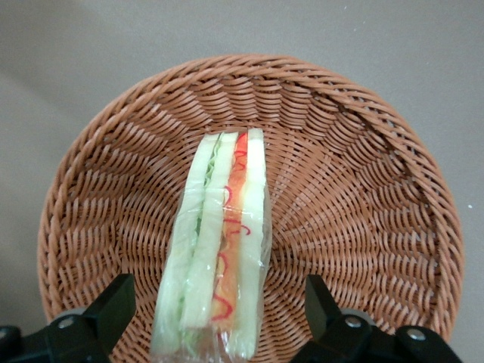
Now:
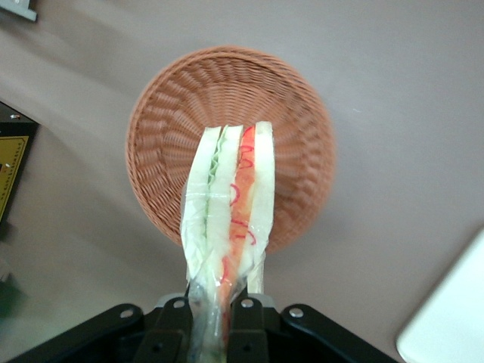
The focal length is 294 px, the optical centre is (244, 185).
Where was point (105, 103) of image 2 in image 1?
[24, 122]
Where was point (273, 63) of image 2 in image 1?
[369, 104]
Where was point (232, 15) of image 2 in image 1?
[282, 12]
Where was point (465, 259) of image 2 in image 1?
out of view
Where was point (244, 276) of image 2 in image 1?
moved
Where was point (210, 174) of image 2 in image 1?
moved
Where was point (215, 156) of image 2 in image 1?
moved
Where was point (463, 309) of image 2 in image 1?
out of view
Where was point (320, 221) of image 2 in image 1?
out of view
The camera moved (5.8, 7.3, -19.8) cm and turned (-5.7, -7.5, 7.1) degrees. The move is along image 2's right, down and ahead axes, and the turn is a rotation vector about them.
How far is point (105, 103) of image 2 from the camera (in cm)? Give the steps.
Match in image 1: (24, 122)
Lens distortion: small
With the camera's turn undone = (24, 122) rotated by (5.7, 7.5, -7.1) degrees = (68, 121)
Parallax in x = 68 - 105 = -37 px
Pixels from centre = 68 - 244 = -176 px
Depth = (focal length · move right - pixels from centre · move ahead) / parallax = (294 · 5.8 - (-176) · (-19.8)) / (-37) = (1705.2 - 3484.8) / (-37) = -1779.6 / (-37) = 48.1 cm
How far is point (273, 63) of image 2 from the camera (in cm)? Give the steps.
Match in image 1: (369, 104)
Lens distortion: small
With the camera's turn undone = (369, 104) rotated by (5.7, 7.5, -7.1) degrees = (409, 46)
Parallax in x = 409 - 273 = 136 px
Pixels from centre = 409 - 244 = 165 px
Depth = (focal length · move right - pixels from centre · move ahead) / parallax = (294 · 5.8 - 165 · (-19.8)) / 136 = (1705.2 - (-3267)) / 136 = 4972.2 / 136 = 36.6 cm
